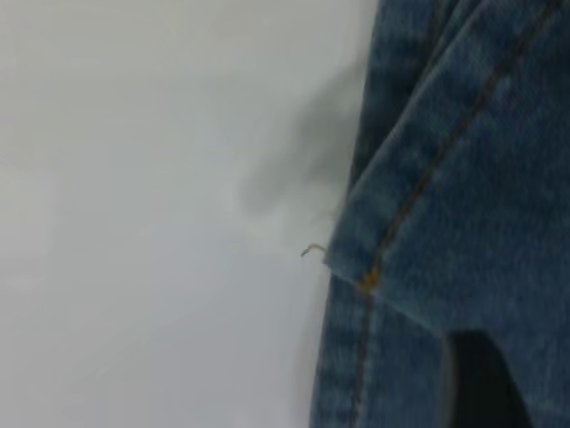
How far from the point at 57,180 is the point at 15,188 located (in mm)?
15

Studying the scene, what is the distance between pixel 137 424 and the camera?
254 millimetres

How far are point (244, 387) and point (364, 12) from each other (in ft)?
0.395

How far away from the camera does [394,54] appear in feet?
0.669

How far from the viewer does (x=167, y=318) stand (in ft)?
0.797

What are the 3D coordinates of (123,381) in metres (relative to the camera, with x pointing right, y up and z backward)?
(-0.053, -0.055, -0.252)

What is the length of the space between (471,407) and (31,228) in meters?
0.185

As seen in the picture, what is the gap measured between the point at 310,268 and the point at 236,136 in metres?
0.045

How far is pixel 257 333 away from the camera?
234 mm

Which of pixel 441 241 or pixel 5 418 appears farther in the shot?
pixel 5 418

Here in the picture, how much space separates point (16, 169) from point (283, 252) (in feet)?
0.295

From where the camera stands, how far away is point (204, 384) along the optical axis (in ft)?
0.801

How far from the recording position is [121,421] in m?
0.255

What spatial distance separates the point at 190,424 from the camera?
0.816ft

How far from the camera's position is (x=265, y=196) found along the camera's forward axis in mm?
225

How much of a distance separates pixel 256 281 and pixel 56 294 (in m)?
0.069

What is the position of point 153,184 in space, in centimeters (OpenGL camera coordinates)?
(-4.0, 0.9, -23.3)

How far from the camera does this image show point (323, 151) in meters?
0.218

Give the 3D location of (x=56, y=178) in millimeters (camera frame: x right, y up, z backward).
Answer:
(-72, 11, -242)
